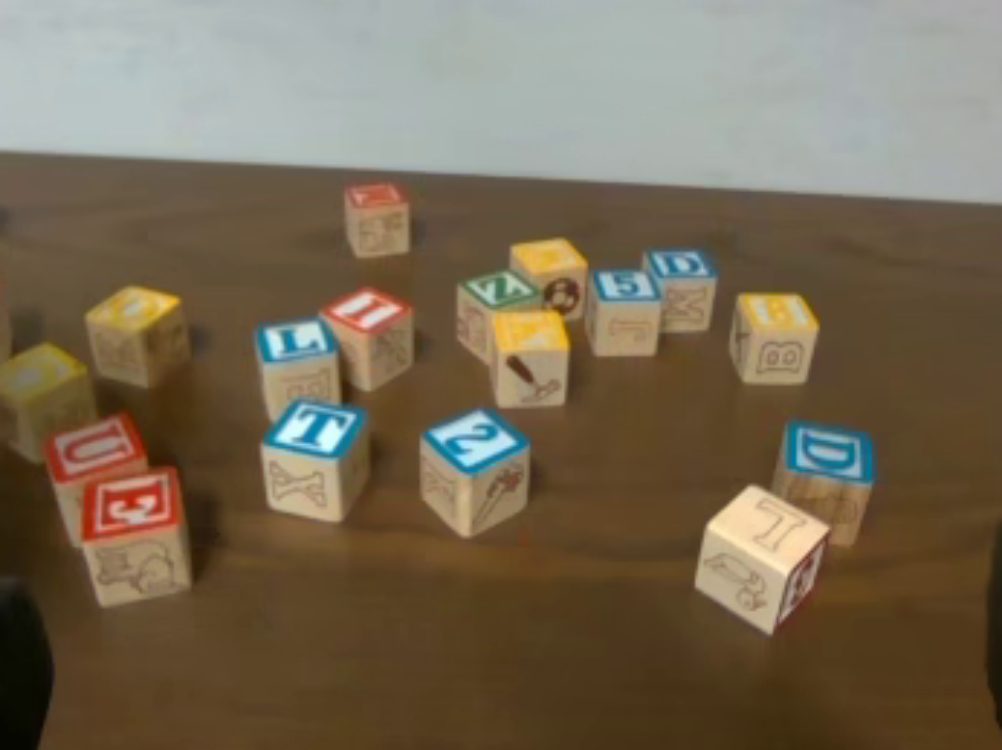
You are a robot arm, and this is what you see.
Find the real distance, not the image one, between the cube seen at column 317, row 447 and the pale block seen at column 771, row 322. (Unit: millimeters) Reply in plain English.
About 208 millimeters apart.
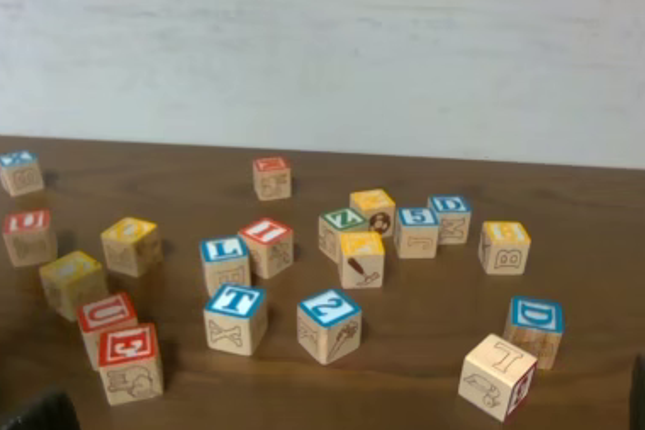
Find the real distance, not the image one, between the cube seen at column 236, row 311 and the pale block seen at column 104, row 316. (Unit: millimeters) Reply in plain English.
About 77 millimeters apart.
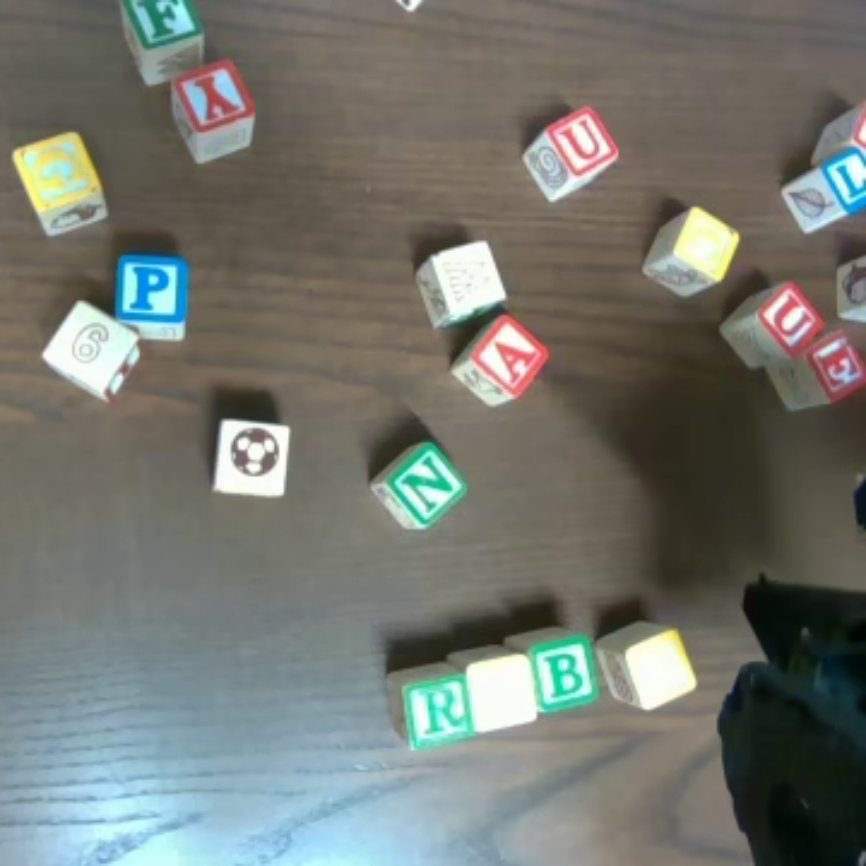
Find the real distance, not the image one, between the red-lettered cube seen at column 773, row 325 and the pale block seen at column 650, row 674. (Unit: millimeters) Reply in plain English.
About 188 millimeters apart.
